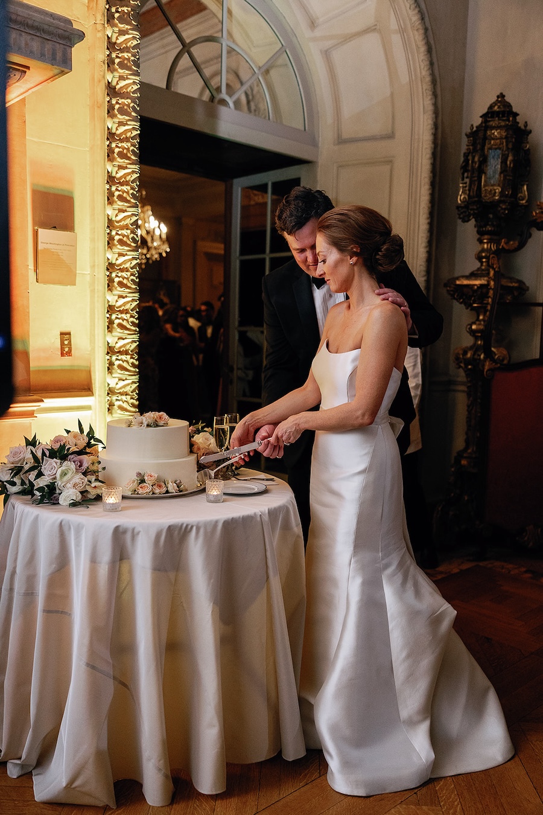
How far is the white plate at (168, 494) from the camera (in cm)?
218.8
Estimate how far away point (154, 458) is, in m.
2.203
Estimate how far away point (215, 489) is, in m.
2.154
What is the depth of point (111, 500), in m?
2.008
